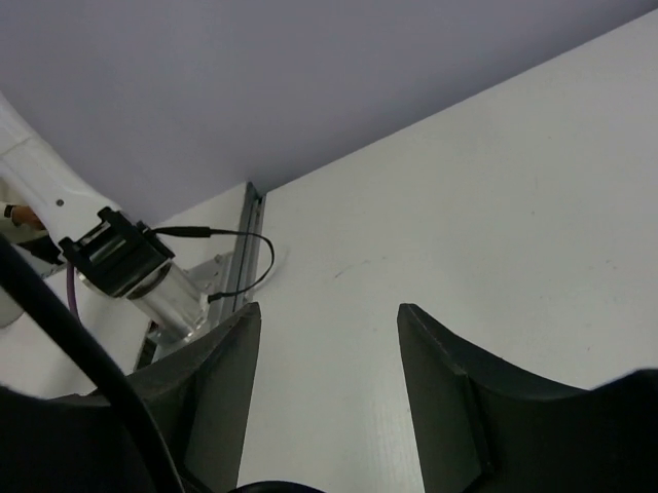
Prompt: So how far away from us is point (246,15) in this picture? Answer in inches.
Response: 21.8in

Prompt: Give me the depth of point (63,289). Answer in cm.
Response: 76.9cm

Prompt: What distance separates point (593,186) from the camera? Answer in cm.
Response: 37.6cm

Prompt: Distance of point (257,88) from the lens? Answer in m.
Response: 0.617m

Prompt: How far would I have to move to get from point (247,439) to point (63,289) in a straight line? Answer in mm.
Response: 613mm

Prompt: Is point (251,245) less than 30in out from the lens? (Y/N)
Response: Y

